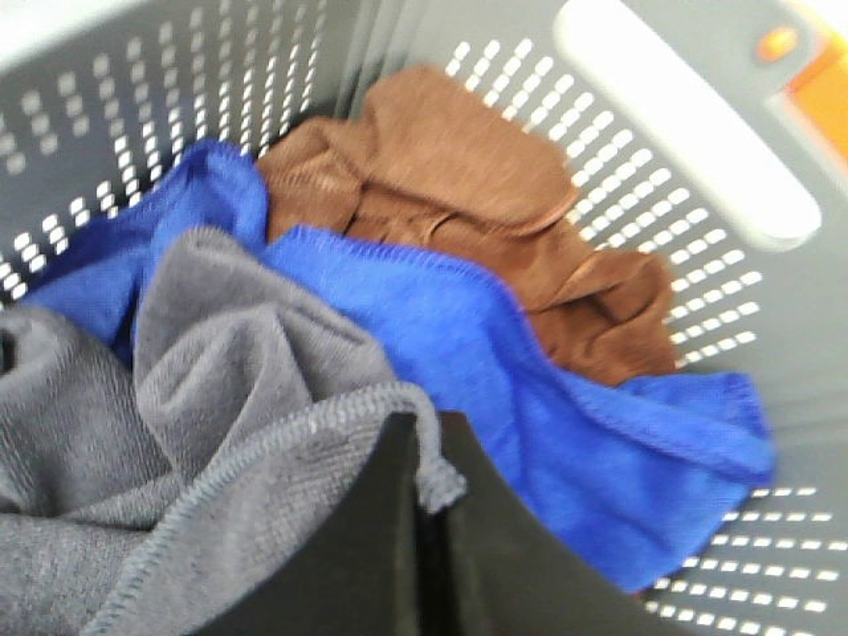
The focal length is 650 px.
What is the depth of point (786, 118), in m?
0.208
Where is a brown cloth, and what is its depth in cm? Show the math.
Position in the image: (433, 172)
Opposite edges: (295, 129), (669, 292)
Apparent size = sqrt((669 - 295)**2 + (292 - 129)**2) = 408 px
Actual size ~ 17.3 cm
Distance from the camera = focal length * actual size / apparent size = 650 * 17.3 / 408 = 27.6 cm
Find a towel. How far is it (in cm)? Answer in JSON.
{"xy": [631, 471], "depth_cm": 24.4}
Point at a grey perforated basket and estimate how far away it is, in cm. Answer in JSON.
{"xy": [107, 96], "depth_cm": 19.0}
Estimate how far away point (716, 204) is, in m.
0.245
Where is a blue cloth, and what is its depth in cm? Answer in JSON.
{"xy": [96, 284], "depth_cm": 23.6}
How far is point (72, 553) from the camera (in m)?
0.186
